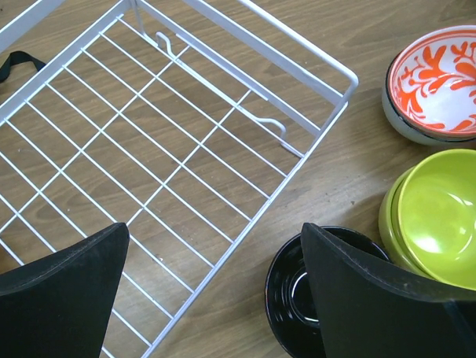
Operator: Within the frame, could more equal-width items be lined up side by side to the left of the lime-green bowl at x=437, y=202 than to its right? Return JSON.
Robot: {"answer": "yes"}
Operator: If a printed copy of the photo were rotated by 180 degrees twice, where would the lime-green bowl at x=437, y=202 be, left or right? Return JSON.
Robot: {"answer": "right"}
